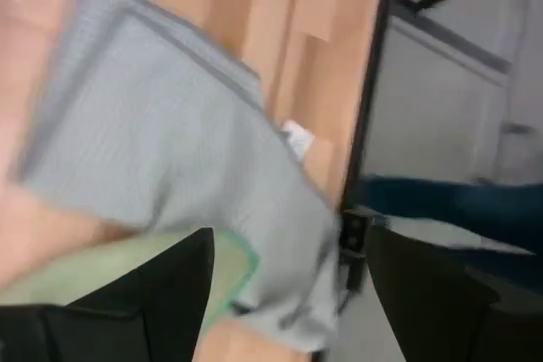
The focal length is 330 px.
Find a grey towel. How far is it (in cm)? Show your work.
Pixel: (175, 160)
Opposite edges: (53, 70), (337, 254)
Apparent size = √((337 - 53)² + (254 - 70)²) = 338 px
True size ≈ 31.1 cm
Distance = focal length × true size / apparent size = 330 × 31.1 / 338 = 30.4 cm
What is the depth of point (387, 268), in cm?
9.0
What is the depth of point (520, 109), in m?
1.723
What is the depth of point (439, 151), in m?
1.522
